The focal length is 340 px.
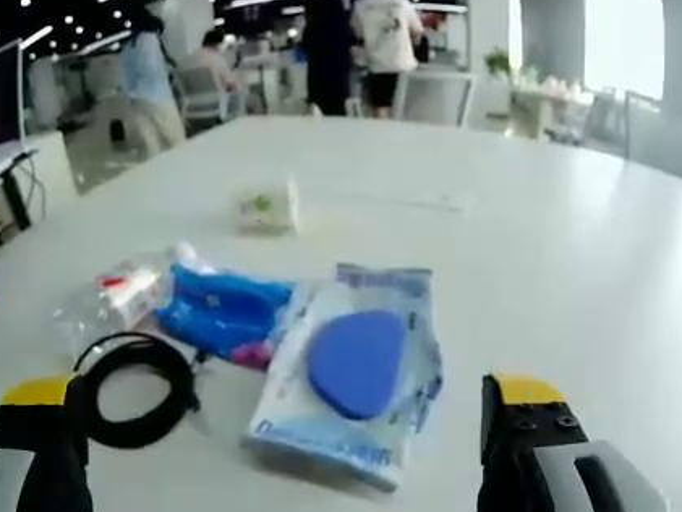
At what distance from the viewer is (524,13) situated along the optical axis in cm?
412.0

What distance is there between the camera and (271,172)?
640mm

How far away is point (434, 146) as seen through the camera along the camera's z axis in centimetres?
79.5

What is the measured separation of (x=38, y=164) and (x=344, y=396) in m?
2.10

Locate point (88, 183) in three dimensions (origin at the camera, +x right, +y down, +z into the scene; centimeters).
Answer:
(-269.1, -75.1, 291.2)

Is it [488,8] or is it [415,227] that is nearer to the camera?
[415,227]

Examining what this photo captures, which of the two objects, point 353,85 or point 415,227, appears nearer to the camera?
point 415,227

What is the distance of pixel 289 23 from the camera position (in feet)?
15.15

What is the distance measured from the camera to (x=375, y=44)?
2.31 m

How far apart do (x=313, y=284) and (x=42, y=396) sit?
0.30m

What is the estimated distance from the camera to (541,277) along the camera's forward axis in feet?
1.19

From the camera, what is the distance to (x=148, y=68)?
7.059ft

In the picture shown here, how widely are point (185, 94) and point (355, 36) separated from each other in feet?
5.20

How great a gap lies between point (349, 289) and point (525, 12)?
6.34 meters

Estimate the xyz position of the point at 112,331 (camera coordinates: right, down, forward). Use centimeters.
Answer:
(-22.1, 8.0, 28.0)

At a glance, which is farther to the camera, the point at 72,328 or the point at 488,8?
the point at 488,8

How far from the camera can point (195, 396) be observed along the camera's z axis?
219 millimetres

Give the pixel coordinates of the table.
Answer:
[598, 269]
